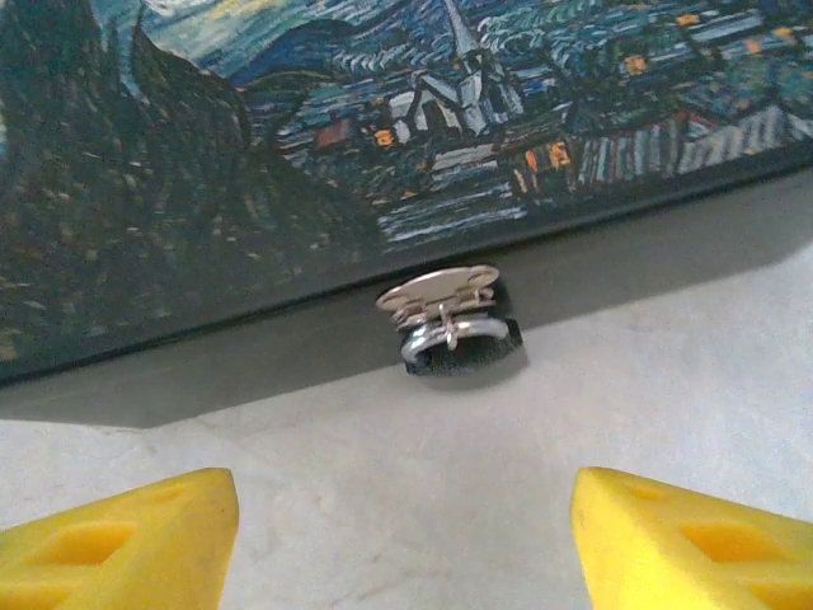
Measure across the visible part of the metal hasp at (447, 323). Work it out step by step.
True size ≈ 2.7 cm
Endpoints: (402, 339), (507, 302)
Size in the image = √((507 − 402)² + (339 − 302)²) = 111 px
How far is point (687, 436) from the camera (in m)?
0.15
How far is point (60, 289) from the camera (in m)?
0.10
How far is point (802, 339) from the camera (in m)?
0.15
